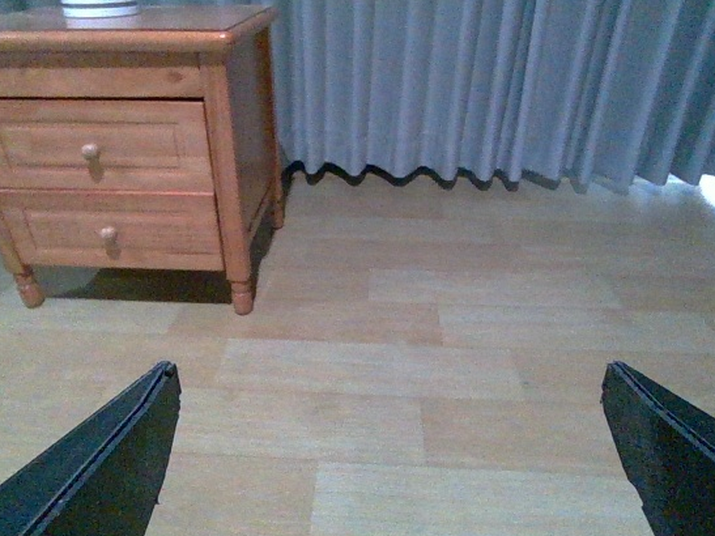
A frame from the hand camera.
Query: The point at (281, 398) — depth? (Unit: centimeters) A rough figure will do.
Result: I'd say 81 centimeters.
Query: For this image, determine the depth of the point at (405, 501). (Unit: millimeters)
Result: The camera is 661 millimeters from the point at (405, 501).
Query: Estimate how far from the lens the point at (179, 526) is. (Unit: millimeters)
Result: I'd estimate 623 millimeters.
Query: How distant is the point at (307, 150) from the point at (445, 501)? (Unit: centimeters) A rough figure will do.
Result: Roughly 95 centimeters.
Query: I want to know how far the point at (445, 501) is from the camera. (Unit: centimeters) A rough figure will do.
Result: Somewhere near 66 centimeters.
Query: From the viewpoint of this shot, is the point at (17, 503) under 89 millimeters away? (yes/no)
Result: yes
